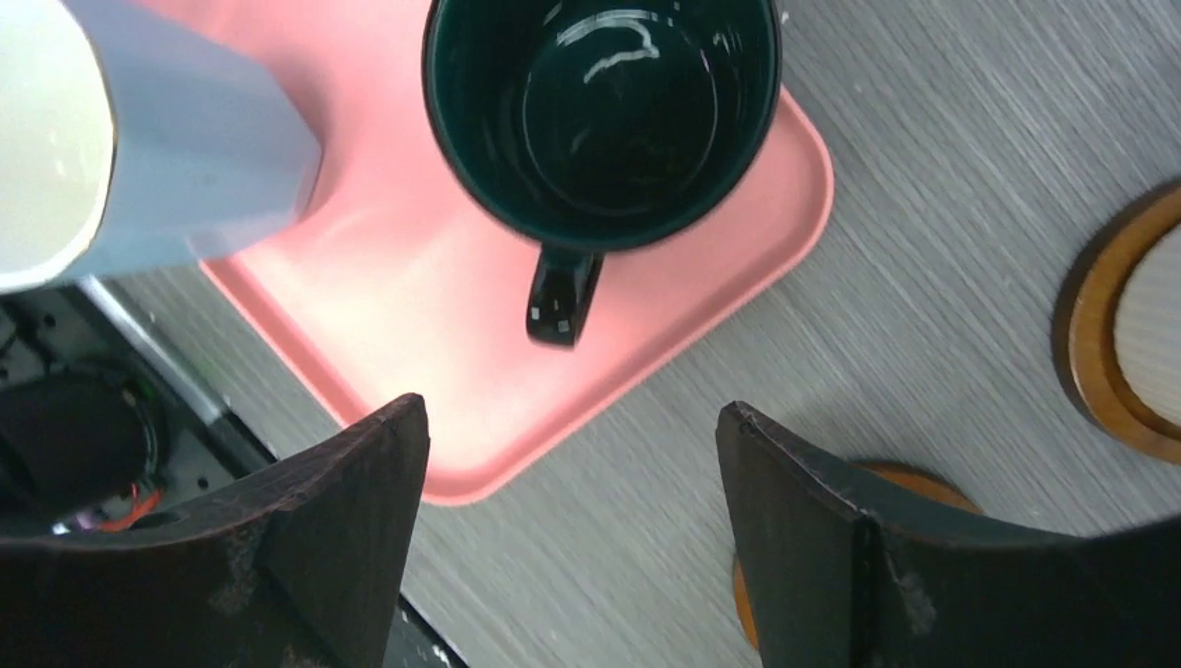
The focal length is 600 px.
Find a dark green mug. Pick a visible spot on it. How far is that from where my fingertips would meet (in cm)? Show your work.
Where the fingertips would meet: pixel (571, 414), depth ≈ 14.9 cm
Dark green mug: pixel (600, 98), depth ≈ 22.0 cm
Ahead = object depth - fingertip depth = 22.0 - 14.9 = 7.1 cm
Right of the fingertips ≈ 0.9 cm
Down from the fingertips ≈ -10.7 cm
Straight-line distance = √(ahead² + right² + down²) = √(7.1² + 0.9² + (-10.7)²) = 12.9 cm
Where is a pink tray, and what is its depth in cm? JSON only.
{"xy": [379, 292], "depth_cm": 25.7}
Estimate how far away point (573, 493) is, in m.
0.269
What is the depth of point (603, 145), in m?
0.224
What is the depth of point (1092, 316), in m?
0.213
